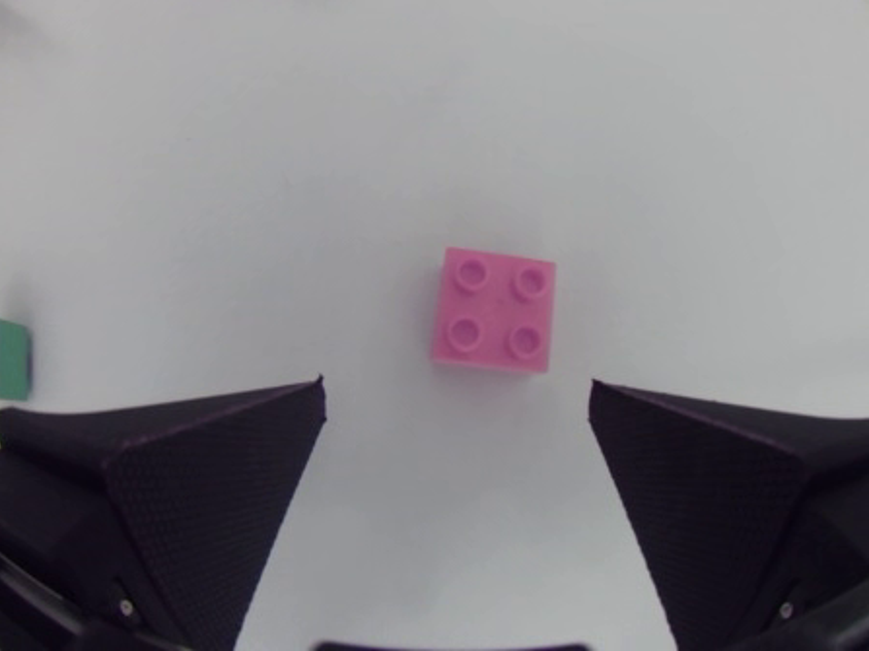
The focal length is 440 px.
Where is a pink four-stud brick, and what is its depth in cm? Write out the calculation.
Location: (494, 298)
Opposite edges: (437, 303), (551, 318)
Span in the image = sqrt((551 - 437)**2 + (318 - 303)**2) = 115 px
True span ~ 3.0 cm
Depth = focal length * true span / span in the image = 440 * 3.0 / 115 = 11.5 cm
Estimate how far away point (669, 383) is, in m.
0.135
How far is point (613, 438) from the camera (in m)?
0.092
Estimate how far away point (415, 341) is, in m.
0.133
